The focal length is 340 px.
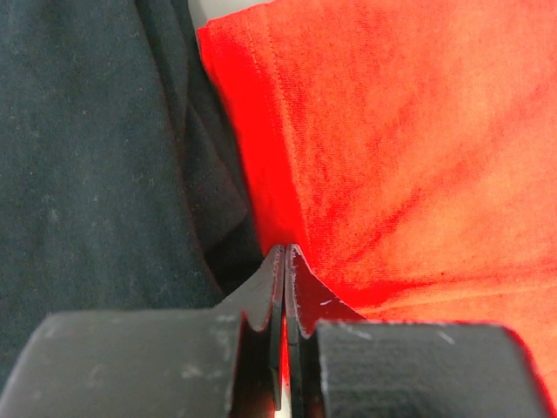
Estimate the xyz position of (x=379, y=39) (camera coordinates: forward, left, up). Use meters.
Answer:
(0.125, -0.036, 0.063)

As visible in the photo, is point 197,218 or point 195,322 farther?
point 197,218

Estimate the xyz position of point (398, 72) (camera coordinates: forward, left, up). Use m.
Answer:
(0.127, -0.043, 0.051)

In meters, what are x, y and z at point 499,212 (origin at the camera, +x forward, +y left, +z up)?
(0.127, -0.082, -0.001)

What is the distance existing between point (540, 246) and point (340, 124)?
0.088m

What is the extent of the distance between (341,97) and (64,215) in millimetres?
107

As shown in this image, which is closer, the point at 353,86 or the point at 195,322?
the point at 195,322

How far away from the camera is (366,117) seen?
133 mm

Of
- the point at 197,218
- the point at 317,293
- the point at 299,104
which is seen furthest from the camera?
the point at 299,104

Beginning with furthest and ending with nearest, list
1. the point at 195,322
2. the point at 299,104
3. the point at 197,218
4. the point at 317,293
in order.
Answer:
the point at 299,104, the point at 197,218, the point at 317,293, the point at 195,322

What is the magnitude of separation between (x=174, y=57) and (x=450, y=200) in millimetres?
113

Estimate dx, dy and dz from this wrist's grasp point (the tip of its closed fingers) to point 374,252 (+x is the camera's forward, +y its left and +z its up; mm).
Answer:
(-7, -37, 1)

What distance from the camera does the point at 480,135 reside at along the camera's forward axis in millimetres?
124

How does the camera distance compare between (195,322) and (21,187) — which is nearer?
(195,322)

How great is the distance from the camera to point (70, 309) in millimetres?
108

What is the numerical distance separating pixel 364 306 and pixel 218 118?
0.100m

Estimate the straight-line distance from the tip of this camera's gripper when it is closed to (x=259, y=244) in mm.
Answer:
12

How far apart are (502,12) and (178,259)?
0.444ft

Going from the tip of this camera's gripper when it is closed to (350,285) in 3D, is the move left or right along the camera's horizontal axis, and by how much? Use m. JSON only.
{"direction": "right", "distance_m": 0.028}

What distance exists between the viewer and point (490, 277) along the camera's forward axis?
0.434 ft

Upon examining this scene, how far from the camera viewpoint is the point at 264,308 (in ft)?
0.261

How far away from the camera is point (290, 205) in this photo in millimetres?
145

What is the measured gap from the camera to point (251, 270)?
0.445 feet

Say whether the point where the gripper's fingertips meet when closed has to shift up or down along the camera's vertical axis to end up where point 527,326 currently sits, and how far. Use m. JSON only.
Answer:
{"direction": "down", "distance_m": 0.027}

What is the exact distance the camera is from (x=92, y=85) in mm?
107

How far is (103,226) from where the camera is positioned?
10.7 cm

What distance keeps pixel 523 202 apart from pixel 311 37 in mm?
101
